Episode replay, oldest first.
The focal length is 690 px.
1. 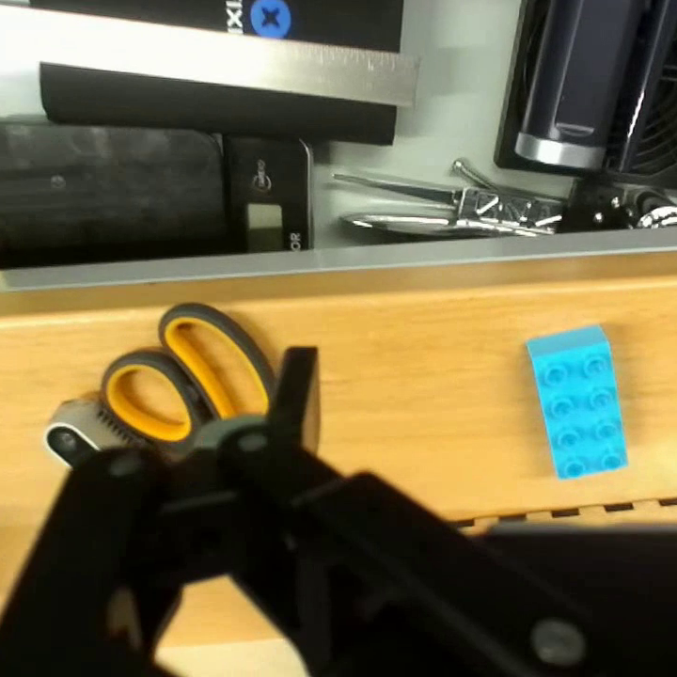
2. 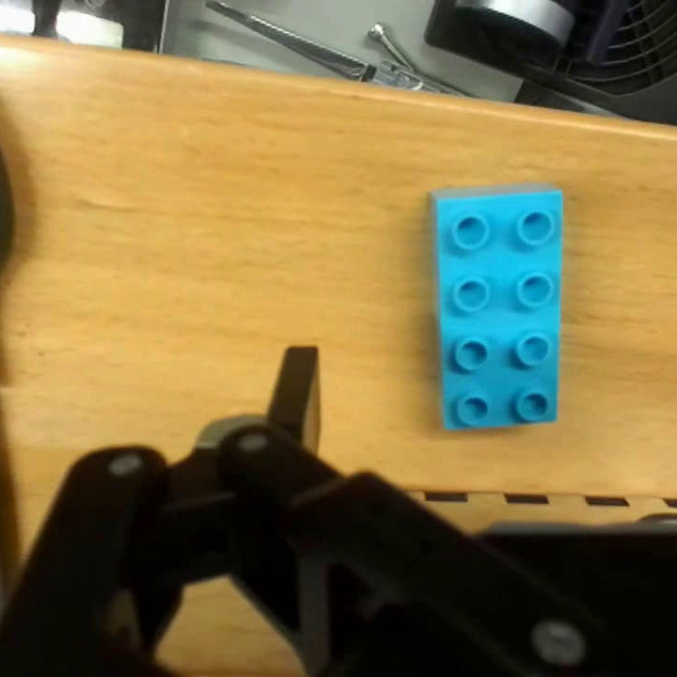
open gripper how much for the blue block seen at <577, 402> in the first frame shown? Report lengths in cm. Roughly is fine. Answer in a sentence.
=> The blue block seen at <577, 402> in the first frame shown has a width of 3 cm.
